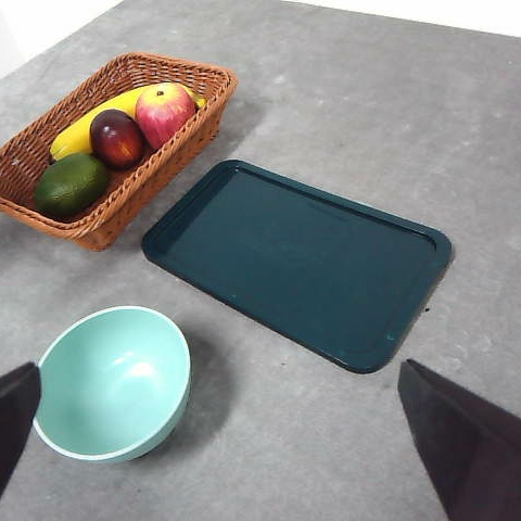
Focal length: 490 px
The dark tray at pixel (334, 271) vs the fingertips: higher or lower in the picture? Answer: Higher.
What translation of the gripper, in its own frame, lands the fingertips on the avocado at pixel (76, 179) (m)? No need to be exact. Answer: Left: 0.15m, down: 0.04m and forward: 0.41m.
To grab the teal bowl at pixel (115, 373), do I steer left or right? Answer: Left.
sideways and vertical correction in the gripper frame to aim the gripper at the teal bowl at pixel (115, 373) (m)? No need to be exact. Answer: Left: 0.09m and down: 0.17m.
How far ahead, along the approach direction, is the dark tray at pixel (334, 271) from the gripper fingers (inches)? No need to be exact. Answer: Roughly 12in.
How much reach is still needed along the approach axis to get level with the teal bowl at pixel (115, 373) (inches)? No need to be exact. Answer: Roughly 10in.
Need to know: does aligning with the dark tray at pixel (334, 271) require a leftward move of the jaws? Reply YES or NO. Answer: NO.
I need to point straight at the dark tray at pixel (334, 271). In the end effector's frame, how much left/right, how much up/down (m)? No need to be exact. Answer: Right: 0.10m and down: 0.10m.
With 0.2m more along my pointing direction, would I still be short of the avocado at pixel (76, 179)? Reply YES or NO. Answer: YES.
